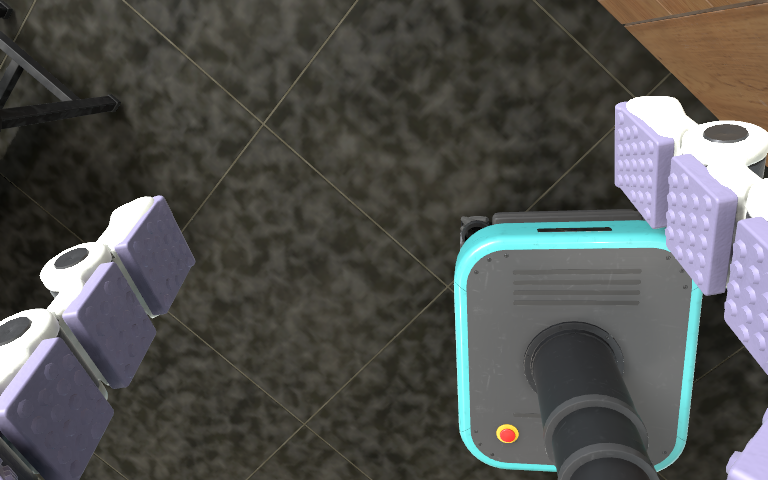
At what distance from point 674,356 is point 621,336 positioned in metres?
0.110

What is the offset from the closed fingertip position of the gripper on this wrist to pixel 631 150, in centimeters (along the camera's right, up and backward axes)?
(5.6, 0.7, 2.0)

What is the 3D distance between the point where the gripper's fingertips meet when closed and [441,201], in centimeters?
120.4

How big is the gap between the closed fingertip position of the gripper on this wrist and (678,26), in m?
0.795

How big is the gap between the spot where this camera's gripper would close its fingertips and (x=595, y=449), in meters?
0.797

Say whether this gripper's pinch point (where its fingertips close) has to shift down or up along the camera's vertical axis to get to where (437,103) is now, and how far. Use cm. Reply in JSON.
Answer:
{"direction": "up", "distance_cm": 29.4}

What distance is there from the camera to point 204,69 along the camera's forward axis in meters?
1.334

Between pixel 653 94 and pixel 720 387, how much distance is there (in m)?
0.736

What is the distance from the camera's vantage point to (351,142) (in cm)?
133.3

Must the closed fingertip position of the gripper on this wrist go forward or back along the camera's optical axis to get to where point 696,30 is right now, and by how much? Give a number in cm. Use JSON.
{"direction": "forward", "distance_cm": 58.0}

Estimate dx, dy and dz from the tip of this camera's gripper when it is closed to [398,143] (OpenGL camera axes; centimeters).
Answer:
(3.3, 21.1, -116.6)

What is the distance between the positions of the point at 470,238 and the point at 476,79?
1.161ft

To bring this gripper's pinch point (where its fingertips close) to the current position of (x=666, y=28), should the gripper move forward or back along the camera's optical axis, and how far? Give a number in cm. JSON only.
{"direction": "forward", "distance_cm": 67.8}

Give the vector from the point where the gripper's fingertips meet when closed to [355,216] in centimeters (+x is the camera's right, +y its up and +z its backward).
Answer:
(-7.1, 4.4, -124.0)

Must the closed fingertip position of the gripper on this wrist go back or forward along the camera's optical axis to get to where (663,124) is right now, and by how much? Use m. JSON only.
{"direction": "back", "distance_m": 0.029}

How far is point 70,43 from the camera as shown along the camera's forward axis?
1.367 m

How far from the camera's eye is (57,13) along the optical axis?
4.426 ft

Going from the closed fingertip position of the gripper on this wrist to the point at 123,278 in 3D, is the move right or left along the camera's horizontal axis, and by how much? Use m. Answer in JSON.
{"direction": "left", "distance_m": 0.059}

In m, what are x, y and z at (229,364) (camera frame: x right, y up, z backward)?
(-0.435, -0.351, -1.590)

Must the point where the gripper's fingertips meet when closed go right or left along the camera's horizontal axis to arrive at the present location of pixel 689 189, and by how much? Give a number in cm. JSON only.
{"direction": "right", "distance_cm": 5.6}
